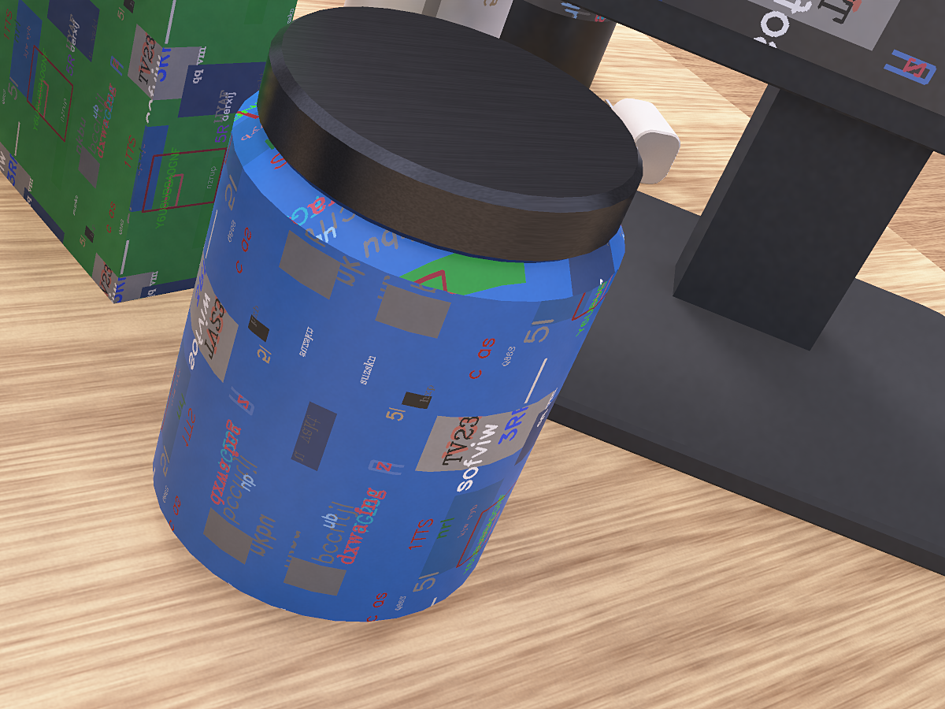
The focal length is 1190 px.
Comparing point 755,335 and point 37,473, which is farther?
point 755,335

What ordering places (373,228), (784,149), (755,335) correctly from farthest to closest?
1. (755,335)
2. (784,149)
3. (373,228)

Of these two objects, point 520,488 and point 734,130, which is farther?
point 734,130

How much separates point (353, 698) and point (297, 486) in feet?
0.171

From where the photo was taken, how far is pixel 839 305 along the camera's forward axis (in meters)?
0.482

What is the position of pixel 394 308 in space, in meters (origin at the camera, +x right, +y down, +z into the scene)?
(-0.014, -0.009, 0.223)

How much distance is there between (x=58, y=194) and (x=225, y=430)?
0.140 m

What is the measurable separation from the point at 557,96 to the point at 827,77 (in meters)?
0.156

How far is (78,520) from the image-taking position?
0.280 meters

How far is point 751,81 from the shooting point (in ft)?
9.938

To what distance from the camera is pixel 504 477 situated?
26.9 centimetres

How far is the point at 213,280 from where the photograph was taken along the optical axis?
24.8 cm

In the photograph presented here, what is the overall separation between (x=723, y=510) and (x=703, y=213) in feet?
0.424

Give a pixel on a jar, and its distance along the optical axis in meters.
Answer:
(385, 309), 0.223 meters

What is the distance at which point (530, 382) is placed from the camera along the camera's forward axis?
0.807 feet

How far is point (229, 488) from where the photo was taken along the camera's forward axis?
0.259 m

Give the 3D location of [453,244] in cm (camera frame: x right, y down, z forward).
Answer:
(-0.4, -2.0, 21.9)

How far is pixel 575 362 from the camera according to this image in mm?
384
